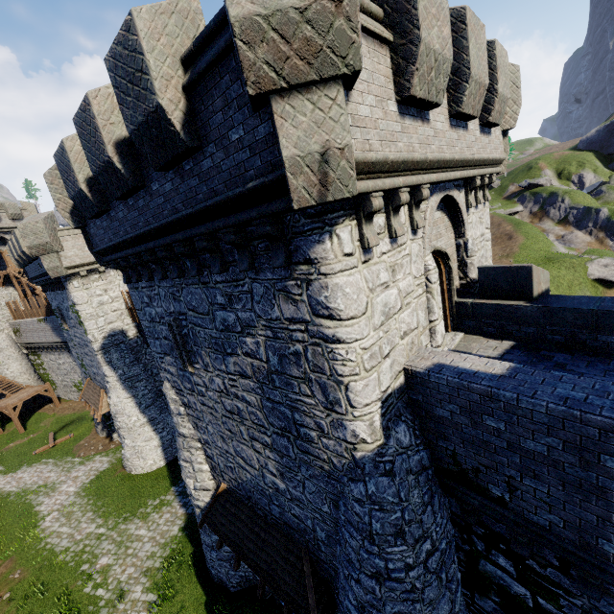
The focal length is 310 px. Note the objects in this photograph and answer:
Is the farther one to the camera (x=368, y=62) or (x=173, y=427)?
(x=173, y=427)

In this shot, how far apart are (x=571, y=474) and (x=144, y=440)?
23132mm

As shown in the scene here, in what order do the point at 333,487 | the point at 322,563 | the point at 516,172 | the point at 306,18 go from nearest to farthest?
the point at 306,18
the point at 333,487
the point at 322,563
the point at 516,172

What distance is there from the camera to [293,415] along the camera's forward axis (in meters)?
6.86

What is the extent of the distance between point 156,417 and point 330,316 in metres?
21.1

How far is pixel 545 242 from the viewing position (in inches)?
1511

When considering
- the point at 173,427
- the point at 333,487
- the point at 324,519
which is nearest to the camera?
the point at 333,487

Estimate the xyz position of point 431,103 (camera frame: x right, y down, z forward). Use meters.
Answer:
(2.19, -3.60, 5.41)

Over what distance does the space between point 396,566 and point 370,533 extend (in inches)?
29.0

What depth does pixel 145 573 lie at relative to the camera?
14.3 metres

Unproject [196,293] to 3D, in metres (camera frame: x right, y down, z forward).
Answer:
(-2.85, -0.36, 7.90)

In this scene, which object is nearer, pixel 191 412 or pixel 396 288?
pixel 396 288

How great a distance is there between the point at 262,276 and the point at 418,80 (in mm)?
4085

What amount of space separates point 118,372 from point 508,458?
71.3 ft

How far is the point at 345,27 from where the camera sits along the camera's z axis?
3.31m

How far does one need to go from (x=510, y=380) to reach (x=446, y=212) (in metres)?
5.54

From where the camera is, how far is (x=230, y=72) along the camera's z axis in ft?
13.5

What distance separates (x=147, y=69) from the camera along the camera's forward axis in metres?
4.42

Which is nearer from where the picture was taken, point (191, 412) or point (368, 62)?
point (368, 62)

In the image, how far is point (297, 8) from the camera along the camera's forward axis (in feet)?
10.4

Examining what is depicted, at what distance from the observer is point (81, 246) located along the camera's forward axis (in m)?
18.2

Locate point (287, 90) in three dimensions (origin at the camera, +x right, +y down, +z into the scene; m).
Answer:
(-0.23, -2.54, 3.61)

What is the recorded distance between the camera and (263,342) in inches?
262
